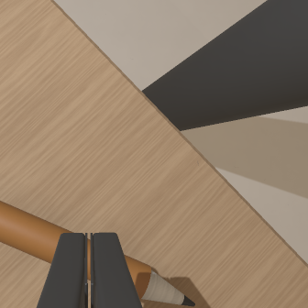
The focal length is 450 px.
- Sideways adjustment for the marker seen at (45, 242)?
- 0.021 m left.
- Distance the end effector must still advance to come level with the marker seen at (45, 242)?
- 0.067 m.
